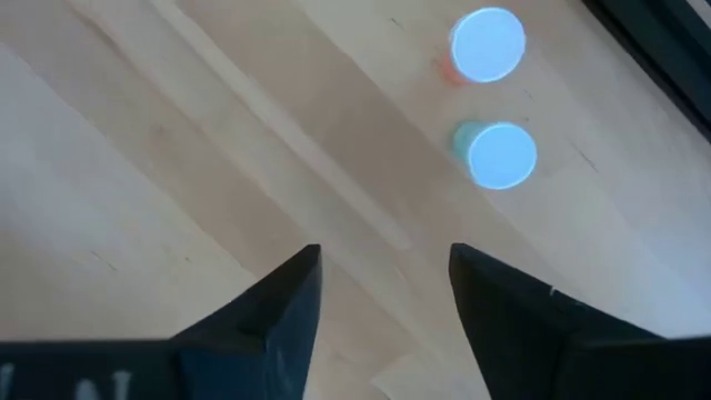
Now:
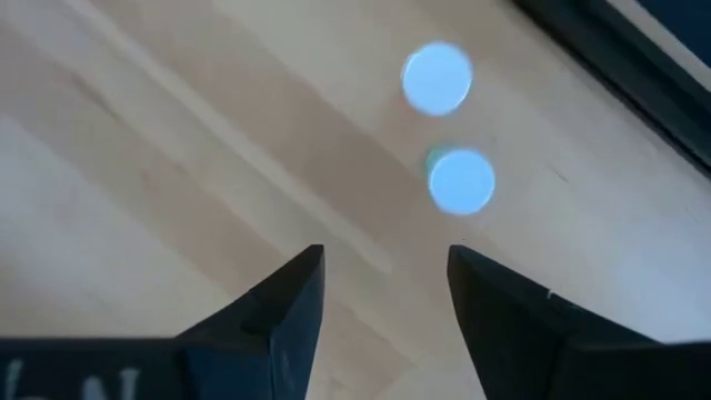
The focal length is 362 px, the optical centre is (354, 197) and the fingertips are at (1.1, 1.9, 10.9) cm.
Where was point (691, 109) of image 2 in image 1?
out of view
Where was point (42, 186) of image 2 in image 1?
[47, 134]
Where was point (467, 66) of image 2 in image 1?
[522, 31]
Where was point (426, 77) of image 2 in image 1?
[478, 40]
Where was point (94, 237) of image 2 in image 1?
[100, 193]
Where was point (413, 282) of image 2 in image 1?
[428, 262]
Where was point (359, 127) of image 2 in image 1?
[385, 96]
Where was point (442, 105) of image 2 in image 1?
[492, 71]
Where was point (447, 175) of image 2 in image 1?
[489, 148]
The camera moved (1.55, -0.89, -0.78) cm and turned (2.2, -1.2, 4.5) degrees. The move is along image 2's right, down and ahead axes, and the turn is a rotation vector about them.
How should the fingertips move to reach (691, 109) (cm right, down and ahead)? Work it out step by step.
In image 1: out of view, so can't triangulate
Depth ~ 16.4 cm
Right of the camera ~ 15.5 cm
Down from the camera ~ -4.0 cm
From the fingertips = (right, down, depth) - fingertips = (15.5, -4.0, 16.4) - (1.1, 1.9, 10.9) = (14.4, -5.9, 5.5) cm
Would closing now pinch that exact spot? no
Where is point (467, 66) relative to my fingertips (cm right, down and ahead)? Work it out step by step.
In image 1: (522, 31)
Lens distortion: small
Corrected for the turn = (522, 31) rotated by (-2.2, 1.2, -4.5) degrees = (515, 33)
Shift in x = 515 - 467 = 48 px
Pixels from centre = 515 - 354 = 161 px
Depth = (focal length * move right - pixels from centre * move ahead) / shift = (362 * 1.55 - 161 * (-0.78)) / 48 = (561.1 - (-125.58)) / 48 = 686.68 / 48 = 14.3 cm
Right of the camera = (x - centre x) * depth / focal length = (467 - 354) * 14.3 / 362 = 4.5 cm
Down from the camera = (y - centre y) * depth / focal length = (66 - 197) * 14.3 / 362 = -5.2 cm
From the fingertips = (right, down, depth) - fingertips = (4.5, -5.2, 14.3) - (1.1, 1.9, 10.9) = (3.4, -7.1, 3.4) cm
Would closing now pinch that exact spot? no
